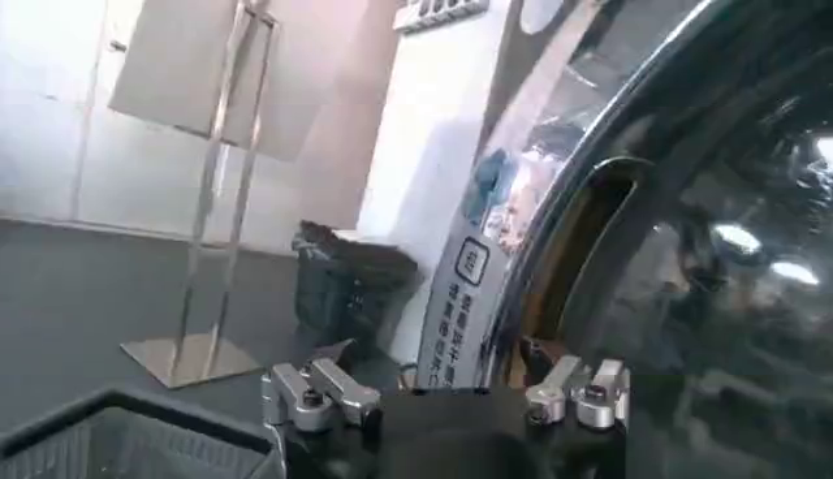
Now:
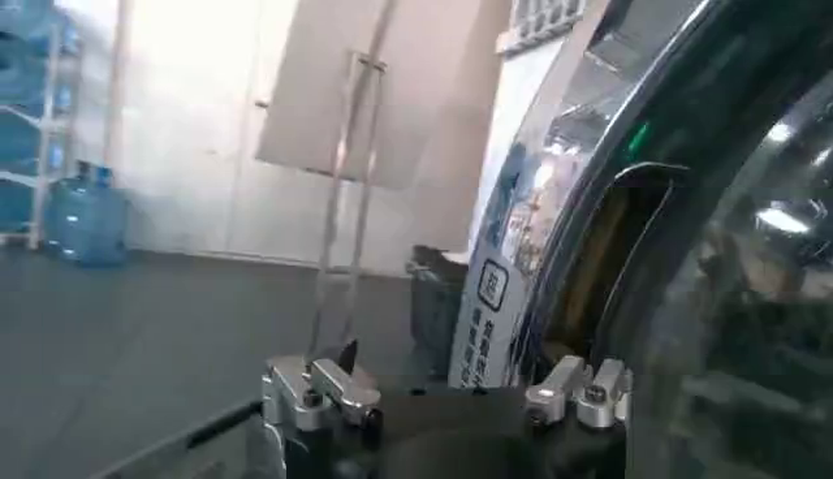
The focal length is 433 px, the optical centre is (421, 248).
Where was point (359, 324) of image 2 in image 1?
[238, 303]
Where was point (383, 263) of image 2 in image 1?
[265, 238]
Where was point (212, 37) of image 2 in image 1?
out of view
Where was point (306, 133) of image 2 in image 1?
[178, 85]
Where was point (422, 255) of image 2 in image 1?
[310, 232]
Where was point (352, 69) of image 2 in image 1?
[236, 20]
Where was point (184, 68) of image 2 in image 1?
out of view
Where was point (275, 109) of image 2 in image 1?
[135, 52]
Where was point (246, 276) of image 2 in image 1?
[98, 248]
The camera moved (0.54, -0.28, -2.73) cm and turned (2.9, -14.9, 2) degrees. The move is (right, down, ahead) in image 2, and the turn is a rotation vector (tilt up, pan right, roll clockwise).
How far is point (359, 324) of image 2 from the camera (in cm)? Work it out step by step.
Match in image 1: (238, 303)
Lens distortion: small
Corrected for the turn = (238, 303) rotated by (-2.9, 14.9, -2) degrees = (361, 325)
Shift in x = 361 - 359 = 2 px, too small to triangulate
Estimated depth ≈ 212.8 cm
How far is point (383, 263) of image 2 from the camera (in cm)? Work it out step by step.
Match in image 1: (265, 238)
Lens distortion: small
Corrected for the turn = (265, 238) rotated by (-2.9, 14.9, -2) degrees = (384, 263)
Shift in x = 384 - 383 = 1 px, too small to triangulate
Estimated depth ≈ 333.5 cm
